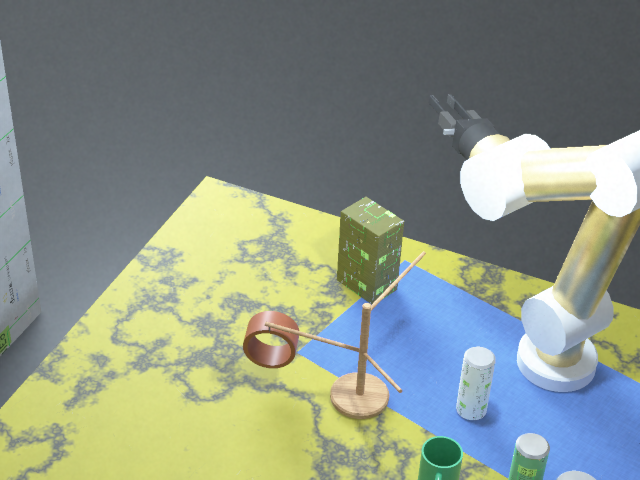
[request] What distance separates the can at (475, 383) from the box at (369, 249)?
A: 0.12 m B: 0.20 m C: 0.35 m
[reply] C
[request] The box at (369, 249) is how far from the camera?
A: 7.72 m B: 1.23 m C: 2.27 m D: 4.18 m
[reply] C
[request] What distance is the can at (475, 383) from the camera at?
A: 4.40 m B: 9.39 m C: 2.06 m
[reply] C
[request] Camera distance of point (472, 350)?
A: 2.06 m B: 1.07 m C: 0.56 m D: 0.29 m
[reply] A
[request] Is point (66, 315) less than 6 m away from where the picture was taken?
A: No B: Yes
[reply] B
[request] Under 2 m from the camera, point (240, 101)?
A: No B: Yes
[reply] A
